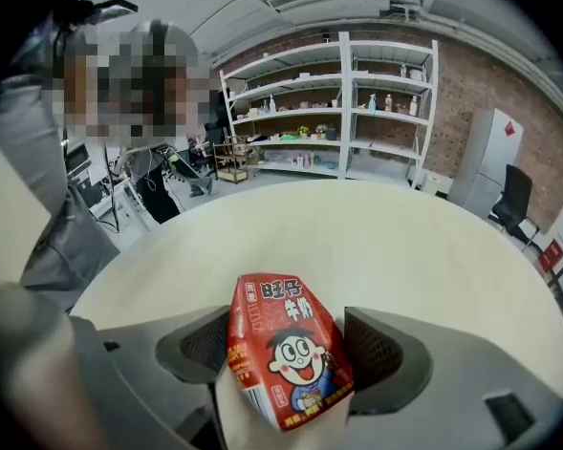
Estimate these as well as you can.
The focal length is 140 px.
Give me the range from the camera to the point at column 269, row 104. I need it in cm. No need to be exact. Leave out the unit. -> 187
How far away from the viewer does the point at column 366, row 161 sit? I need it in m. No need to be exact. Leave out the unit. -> 2.13
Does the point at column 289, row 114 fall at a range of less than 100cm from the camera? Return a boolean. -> false
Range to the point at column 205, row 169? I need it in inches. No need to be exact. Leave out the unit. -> 126
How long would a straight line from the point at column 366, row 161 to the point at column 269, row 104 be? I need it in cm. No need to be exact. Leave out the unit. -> 180
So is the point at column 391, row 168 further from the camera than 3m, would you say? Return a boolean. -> false
